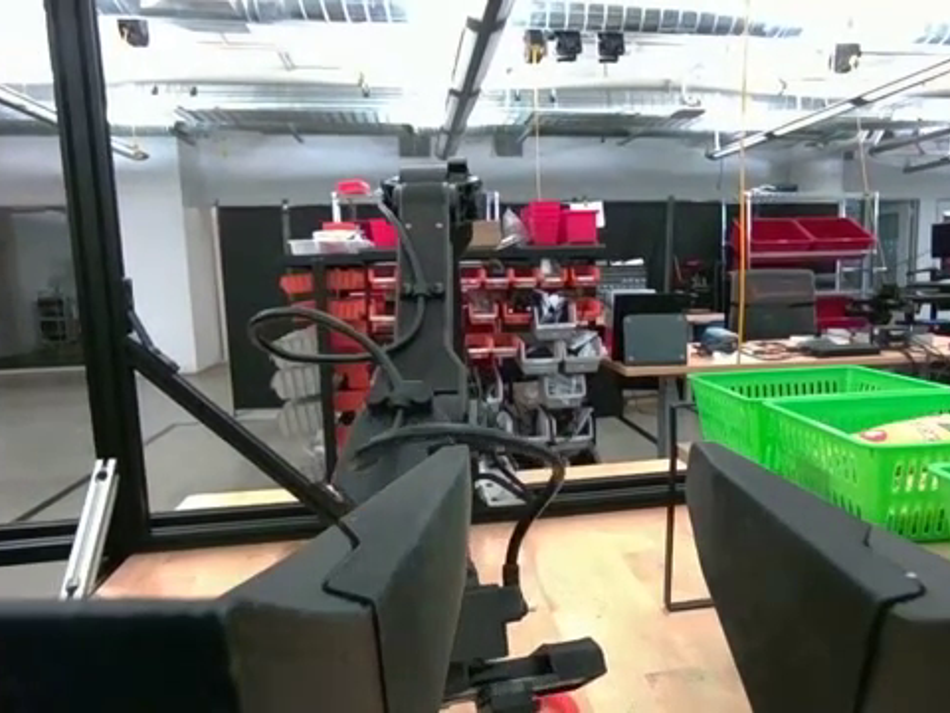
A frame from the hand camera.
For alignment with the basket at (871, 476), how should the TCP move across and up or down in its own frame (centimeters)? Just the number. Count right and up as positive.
(16.5, -11.1)

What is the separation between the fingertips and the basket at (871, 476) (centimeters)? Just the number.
26.9

